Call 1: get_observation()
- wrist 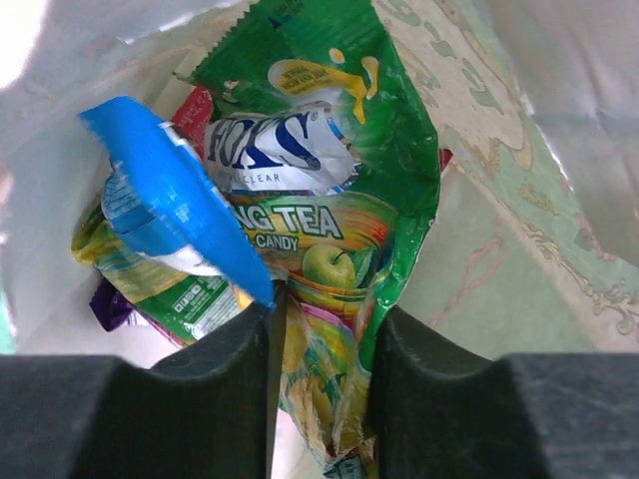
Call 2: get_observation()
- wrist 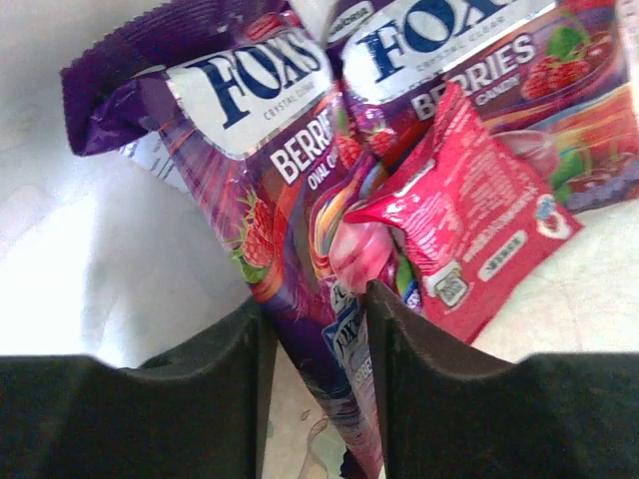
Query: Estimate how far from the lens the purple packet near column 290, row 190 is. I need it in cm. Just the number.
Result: 12.2
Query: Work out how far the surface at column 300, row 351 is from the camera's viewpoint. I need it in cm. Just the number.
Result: 12.0
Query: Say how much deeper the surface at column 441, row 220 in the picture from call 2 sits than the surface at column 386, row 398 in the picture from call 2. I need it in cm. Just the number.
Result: 5.7
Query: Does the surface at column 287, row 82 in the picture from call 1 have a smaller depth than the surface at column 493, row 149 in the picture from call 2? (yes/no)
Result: yes
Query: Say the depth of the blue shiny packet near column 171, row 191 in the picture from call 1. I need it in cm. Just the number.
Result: 10.4
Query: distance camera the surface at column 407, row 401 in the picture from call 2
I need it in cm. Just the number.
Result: 7.3
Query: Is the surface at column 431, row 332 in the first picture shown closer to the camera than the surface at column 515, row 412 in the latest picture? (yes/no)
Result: no
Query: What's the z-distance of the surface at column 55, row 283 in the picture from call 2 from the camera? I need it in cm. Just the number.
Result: 12.4
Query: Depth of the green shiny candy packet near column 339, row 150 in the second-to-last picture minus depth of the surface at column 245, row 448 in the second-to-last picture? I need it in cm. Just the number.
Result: 4.3
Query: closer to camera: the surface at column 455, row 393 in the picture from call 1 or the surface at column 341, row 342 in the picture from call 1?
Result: surface at column 455, row 393 in the picture from call 1
